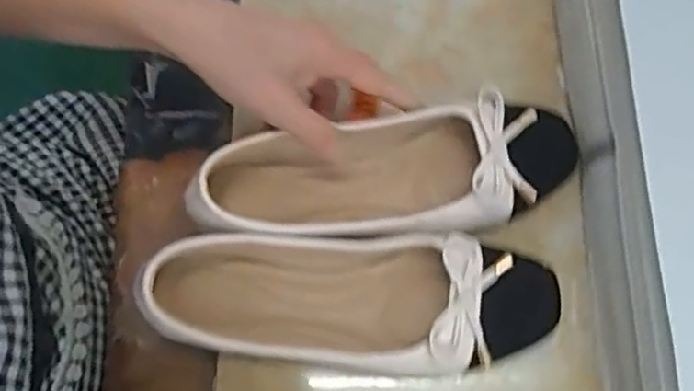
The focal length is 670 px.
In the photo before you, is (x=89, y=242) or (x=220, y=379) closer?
(x=220, y=379)

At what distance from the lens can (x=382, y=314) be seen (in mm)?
418

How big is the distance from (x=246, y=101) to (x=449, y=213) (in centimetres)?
13.7

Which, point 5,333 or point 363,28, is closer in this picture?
point 5,333

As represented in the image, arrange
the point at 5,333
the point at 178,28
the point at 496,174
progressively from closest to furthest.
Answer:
the point at 5,333 → the point at 178,28 → the point at 496,174

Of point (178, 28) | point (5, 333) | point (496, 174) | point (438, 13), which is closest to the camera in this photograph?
point (5, 333)

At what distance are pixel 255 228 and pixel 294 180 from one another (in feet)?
0.224

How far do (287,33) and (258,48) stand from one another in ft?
0.066

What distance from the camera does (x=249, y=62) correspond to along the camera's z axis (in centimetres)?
38.1

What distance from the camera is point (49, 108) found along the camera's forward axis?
611 mm

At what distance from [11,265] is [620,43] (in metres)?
0.366

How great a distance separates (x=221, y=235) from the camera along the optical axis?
0.381 meters

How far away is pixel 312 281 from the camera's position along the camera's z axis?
421 mm

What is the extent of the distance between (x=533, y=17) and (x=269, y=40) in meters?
0.226

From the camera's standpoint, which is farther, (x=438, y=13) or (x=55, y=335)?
(x=438, y=13)

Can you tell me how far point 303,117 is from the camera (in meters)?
0.394

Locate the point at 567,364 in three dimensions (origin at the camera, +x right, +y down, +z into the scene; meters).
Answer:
(0.139, 0.106, 0.418)

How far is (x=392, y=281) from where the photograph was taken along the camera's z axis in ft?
1.380

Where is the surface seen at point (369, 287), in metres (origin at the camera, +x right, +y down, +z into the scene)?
(0.014, 0.057, 0.421)

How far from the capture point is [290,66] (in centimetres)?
38.8

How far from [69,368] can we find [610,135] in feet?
1.191

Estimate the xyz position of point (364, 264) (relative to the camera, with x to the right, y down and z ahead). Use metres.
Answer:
(0.011, 0.043, 0.422)

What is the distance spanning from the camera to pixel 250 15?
1.274 feet
